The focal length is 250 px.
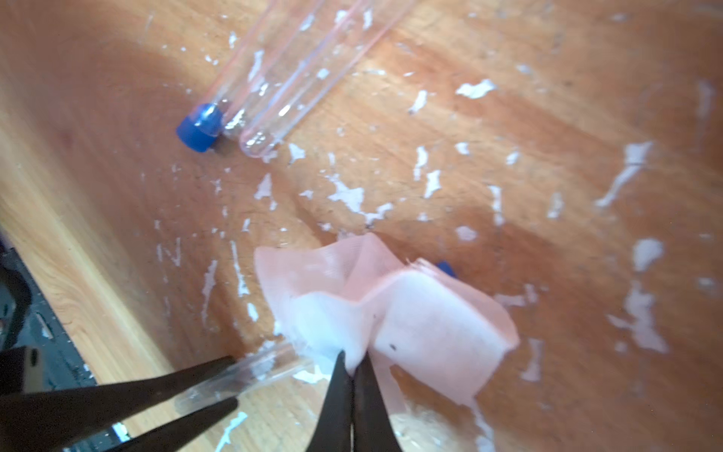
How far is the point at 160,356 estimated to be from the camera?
15.8 cm

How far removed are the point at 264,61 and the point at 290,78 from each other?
0.059 ft

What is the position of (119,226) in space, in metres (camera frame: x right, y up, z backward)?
(-0.157, -0.004, -0.170)

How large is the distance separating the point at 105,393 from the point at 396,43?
0.551 ft

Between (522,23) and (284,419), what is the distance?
0.613ft

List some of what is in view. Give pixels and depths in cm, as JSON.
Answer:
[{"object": "counter", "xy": [509, 157], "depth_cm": 9.1}]

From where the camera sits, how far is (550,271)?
0.09 m

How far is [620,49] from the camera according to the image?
0.262 ft

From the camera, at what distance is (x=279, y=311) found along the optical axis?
122 millimetres

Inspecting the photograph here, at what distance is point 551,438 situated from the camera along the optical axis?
3.48 inches

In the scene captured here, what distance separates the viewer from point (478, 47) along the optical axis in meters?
0.09

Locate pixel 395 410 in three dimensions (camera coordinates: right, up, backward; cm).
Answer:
(1.8, -7.4, -10.6)

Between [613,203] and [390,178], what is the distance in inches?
2.90

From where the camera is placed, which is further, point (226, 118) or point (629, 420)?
point (226, 118)

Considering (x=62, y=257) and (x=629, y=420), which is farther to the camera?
(x=62, y=257)

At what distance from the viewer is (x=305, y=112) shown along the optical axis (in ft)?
0.39

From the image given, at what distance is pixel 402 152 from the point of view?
10.4cm

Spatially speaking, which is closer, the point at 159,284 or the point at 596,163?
the point at 596,163
